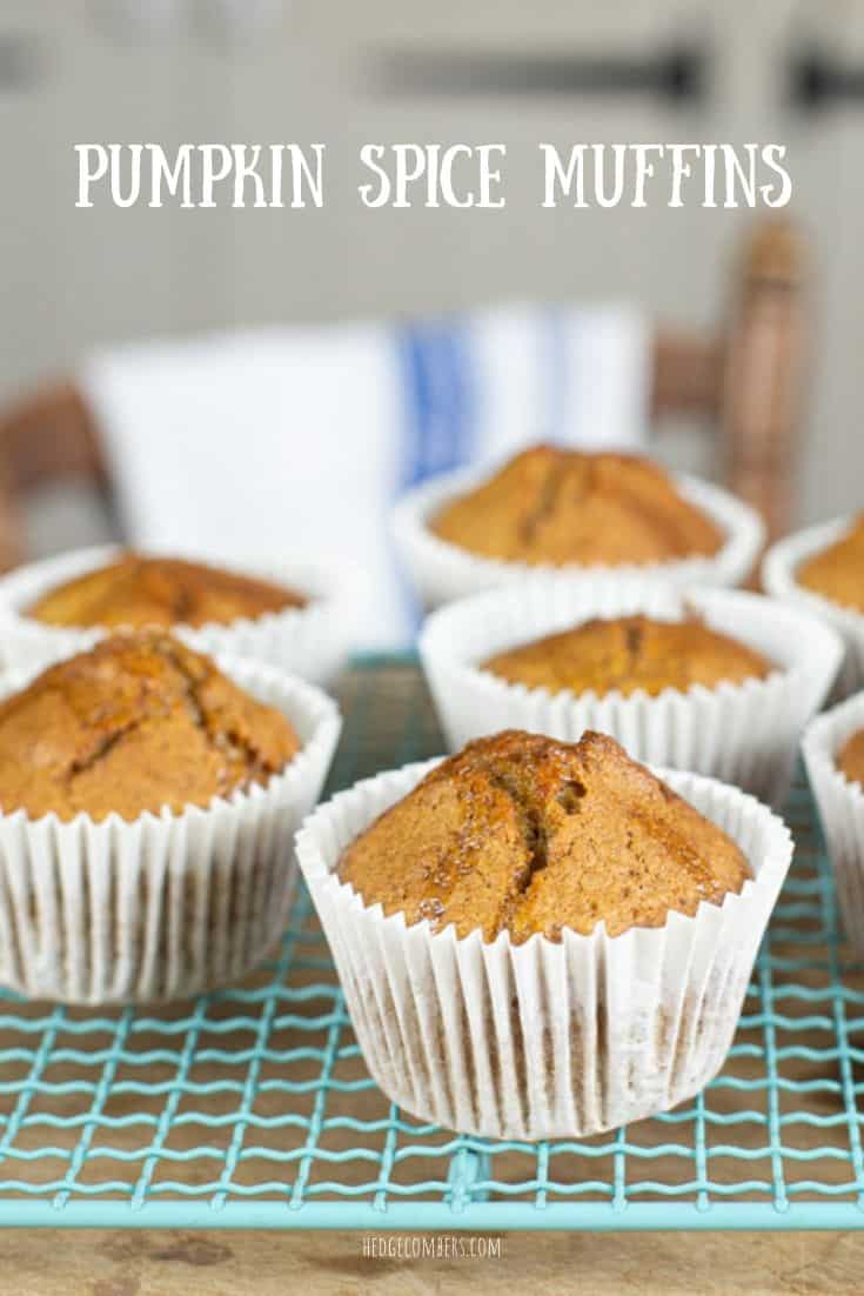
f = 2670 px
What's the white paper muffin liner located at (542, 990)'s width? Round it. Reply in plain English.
roughly 2 inches
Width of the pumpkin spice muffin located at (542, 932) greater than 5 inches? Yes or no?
no
